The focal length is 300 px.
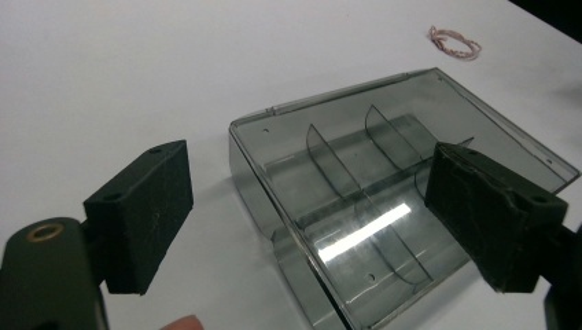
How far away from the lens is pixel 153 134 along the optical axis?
0.215m

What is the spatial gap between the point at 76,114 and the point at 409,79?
251 mm

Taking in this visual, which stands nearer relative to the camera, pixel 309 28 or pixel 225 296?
pixel 225 296

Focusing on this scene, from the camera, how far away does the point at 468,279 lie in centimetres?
18.8

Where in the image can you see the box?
(385,200)

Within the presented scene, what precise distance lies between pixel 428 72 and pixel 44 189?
28.2cm

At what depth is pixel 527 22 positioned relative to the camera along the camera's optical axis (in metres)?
0.473

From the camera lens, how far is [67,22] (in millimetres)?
272

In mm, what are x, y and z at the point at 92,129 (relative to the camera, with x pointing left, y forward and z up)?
(139, 208, 25)

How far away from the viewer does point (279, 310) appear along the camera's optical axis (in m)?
0.158

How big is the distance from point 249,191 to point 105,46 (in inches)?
8.02

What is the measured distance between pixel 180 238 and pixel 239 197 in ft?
0.144

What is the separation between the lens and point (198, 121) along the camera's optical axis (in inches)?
9.01

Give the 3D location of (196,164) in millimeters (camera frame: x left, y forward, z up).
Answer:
(65, 205, 1)

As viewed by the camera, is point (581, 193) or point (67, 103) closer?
point (67, 103)

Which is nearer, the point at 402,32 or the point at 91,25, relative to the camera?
the point at 91,25

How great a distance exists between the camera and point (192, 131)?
8.74 inches

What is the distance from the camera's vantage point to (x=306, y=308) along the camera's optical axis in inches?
6.11
